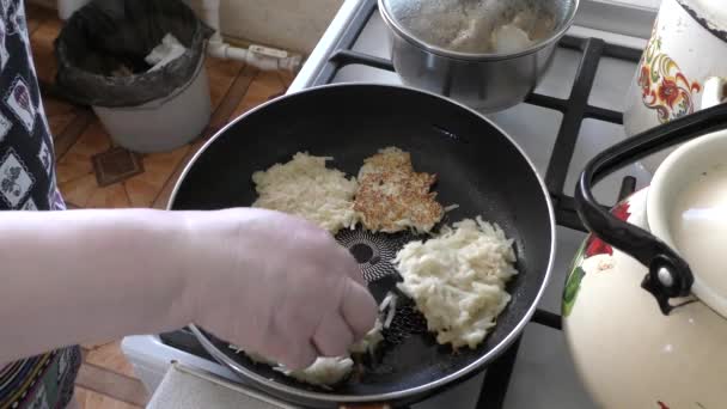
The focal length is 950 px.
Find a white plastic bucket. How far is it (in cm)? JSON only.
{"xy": [162, 117], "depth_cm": 198.3}
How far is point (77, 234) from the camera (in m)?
0.747
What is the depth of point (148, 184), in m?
2.005
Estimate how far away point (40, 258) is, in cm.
73.8
